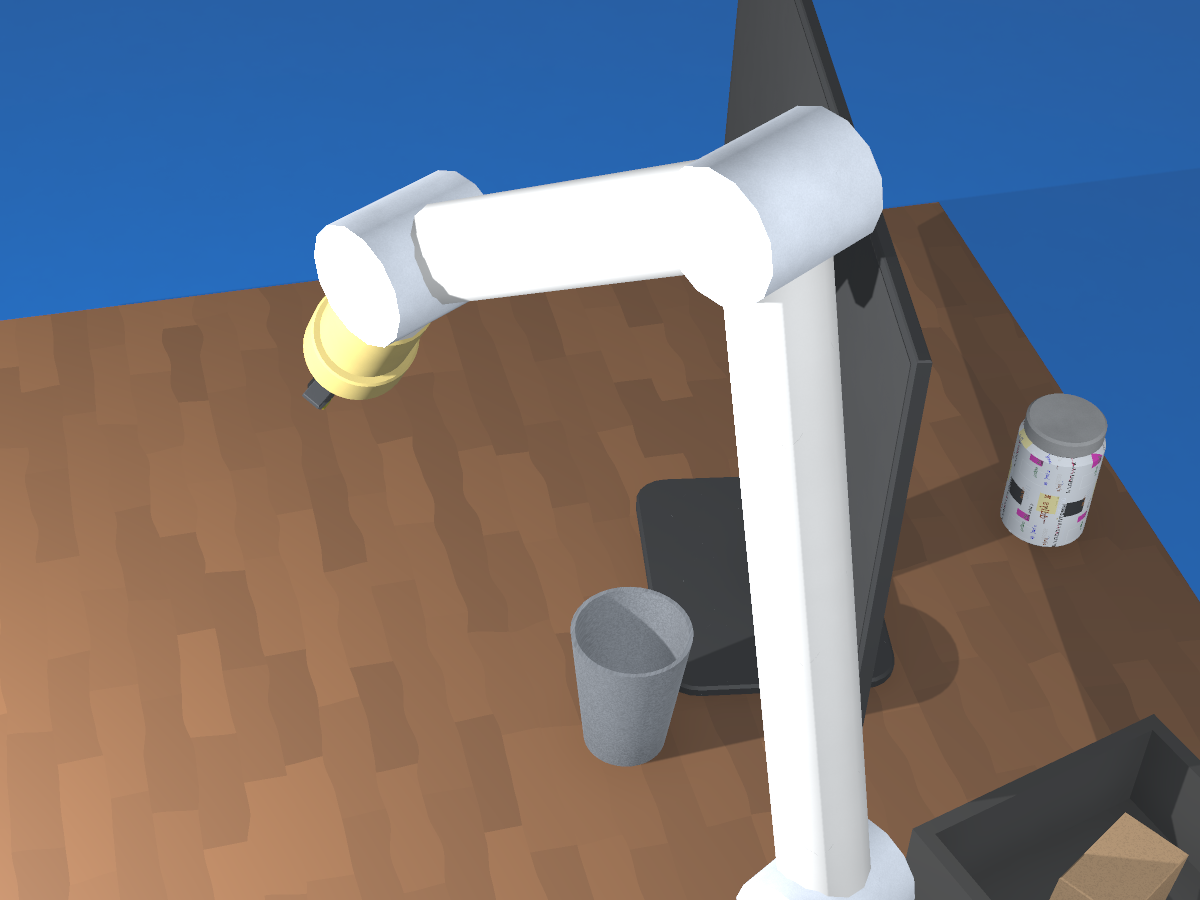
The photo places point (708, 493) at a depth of 1.62 metres.
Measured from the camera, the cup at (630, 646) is 1.44 metres away.
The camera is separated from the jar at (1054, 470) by 1.55 metres.
